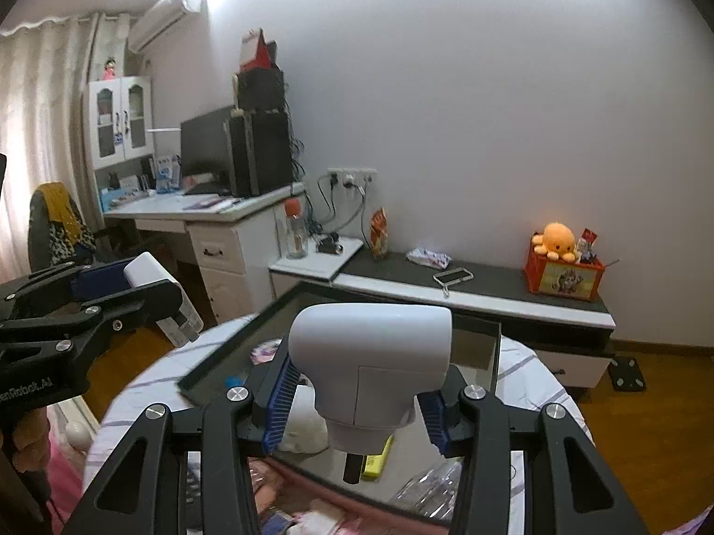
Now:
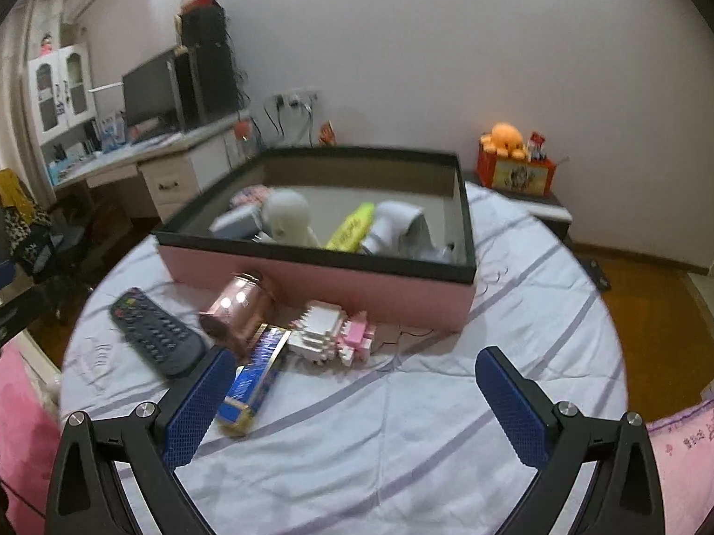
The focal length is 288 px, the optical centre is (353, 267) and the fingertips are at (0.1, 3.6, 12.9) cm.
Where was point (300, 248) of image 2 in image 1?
[310, 471]
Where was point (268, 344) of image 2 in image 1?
[271, 528]
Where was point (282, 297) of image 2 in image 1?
[291, 484]
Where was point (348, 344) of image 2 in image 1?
out of view
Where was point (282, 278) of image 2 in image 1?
[290, 477]
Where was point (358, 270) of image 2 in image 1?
[359, 500]
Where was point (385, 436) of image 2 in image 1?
out of view
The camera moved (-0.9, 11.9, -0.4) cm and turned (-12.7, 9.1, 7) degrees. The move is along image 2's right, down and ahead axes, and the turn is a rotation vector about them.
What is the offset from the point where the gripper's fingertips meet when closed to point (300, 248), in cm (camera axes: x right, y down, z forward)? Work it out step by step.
Match in image 1: (310, 471)
Lens distortion: too large to triangulate
Depth by eye ≈ 18.3 cm
Right of the camera = (x - centre x) × depth / focal length = (300 - 353) × 18.3 / 288 = -3.4 cm
Down from the camera = (y - centre y) × depth / focal length = (248 - 267) × 18.3 / 288 = -1.2 cm
From the fingertips = (right, down, depth) - fingertips = (-3.4, -1.2, 18.3) - (0.1, 3.6, 12.9) = (-3.5, -4.8, 5.4) cm
Would closing now pinch that exact spot? no
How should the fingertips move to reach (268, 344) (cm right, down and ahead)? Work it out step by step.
Match in image 1: (271, 528)
Lens distortion: too large to triangulate
Depth by eye ≈ 17.8 cm
Right of the camera ≈ -5.6 cm
Down from the camera ≈ 5.1 cm
From the fingertips = (right, down, depth) - fingertips = (-5.6, 5.1, 17.8) - (0.1, 3.6, 12.9) = (-5.7, 1.5, 4.9) cm
Would closing now pinch that exact spot? no
